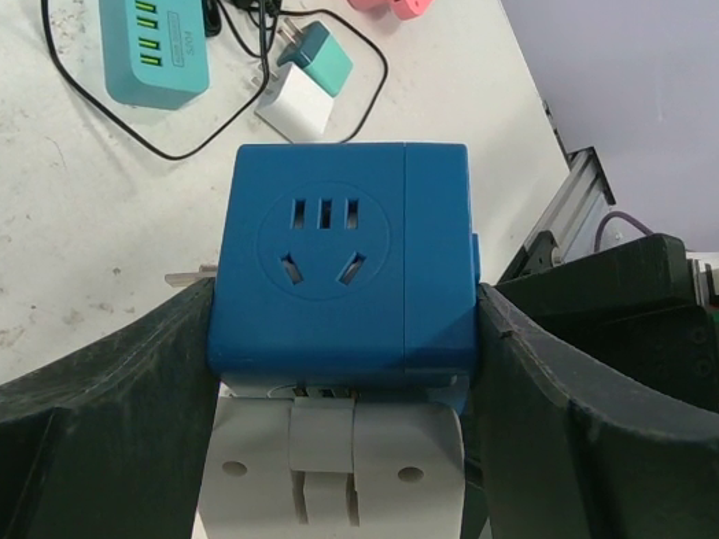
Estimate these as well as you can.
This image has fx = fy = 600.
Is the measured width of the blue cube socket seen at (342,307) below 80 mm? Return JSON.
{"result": true}

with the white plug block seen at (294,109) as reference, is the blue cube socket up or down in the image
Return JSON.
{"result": "down"}

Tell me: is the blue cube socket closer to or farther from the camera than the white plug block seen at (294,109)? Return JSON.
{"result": "closer"}

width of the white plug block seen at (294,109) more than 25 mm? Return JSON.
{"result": true}

